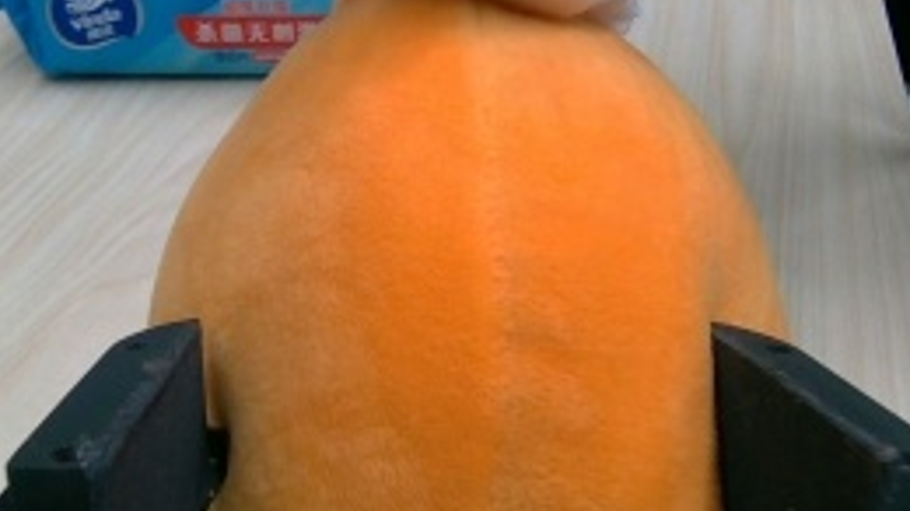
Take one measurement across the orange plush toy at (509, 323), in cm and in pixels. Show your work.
Actual span ~ 7.7 cm
Opposite edges: (204, 323), (782, 323)
Apparent span = 782 - 204 = 578 px
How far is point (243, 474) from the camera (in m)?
0.086
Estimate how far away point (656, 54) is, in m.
0.329
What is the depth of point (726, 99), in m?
0.305
